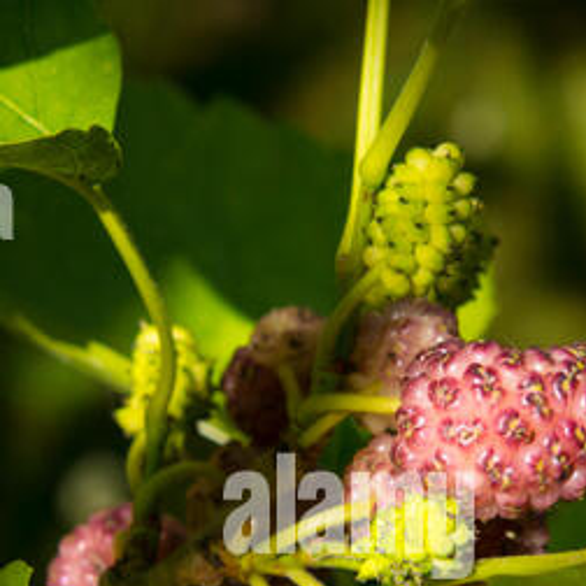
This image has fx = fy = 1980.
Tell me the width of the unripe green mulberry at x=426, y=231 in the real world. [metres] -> 0.011 m
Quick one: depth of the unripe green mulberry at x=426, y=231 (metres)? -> 0.184 m
